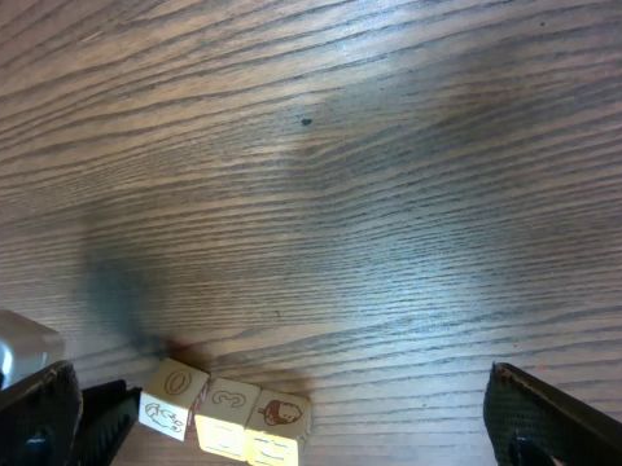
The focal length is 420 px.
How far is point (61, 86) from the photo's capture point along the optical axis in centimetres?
19.8

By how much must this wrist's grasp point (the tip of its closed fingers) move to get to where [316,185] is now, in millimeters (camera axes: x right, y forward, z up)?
(10, 95, 56)

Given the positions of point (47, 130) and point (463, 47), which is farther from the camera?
point (47, 130)

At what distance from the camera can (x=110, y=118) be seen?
0.199 meters

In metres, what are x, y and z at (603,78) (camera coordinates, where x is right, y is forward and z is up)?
(0.099, 0.149, 0.053)

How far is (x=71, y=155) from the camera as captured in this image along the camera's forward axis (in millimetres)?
214

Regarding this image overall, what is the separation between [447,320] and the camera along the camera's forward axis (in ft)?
0.666

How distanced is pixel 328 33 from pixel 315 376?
17.5cm

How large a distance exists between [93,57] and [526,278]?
0.218 metres

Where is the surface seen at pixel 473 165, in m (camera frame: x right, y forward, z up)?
(0.064, 0.170, 0.027)

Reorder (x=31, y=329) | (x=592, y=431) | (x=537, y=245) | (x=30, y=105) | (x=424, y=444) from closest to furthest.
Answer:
(x=592, y=431) < (x=31, y=329) < (x=537, y=245) < (x=30, y=105) < (x=424, y=444)

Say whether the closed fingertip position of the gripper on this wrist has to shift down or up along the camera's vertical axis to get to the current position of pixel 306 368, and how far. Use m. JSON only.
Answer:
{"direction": "down", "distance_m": 0.042}

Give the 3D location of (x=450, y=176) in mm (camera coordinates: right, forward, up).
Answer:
(56, 174, 23)

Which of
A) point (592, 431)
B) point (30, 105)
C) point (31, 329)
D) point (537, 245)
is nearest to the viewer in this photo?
point (592, 431)

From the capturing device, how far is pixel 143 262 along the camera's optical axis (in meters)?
0.234

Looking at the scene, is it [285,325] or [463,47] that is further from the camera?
[285,325]

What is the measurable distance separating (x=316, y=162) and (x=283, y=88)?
34mm

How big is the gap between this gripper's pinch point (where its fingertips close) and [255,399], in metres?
0.161

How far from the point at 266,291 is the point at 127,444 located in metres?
0.205

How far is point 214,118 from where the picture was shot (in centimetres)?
18.7

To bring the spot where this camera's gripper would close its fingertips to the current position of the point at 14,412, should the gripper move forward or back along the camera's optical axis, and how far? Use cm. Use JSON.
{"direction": "back", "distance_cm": 2.5}

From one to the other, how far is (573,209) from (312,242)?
10.7cm

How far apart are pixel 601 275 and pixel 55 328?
316mm

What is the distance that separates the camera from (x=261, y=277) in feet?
0.716

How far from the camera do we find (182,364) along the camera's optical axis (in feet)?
0.859

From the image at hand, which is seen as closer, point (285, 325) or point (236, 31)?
point (236, 31)

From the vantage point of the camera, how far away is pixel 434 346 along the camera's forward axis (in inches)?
8.29
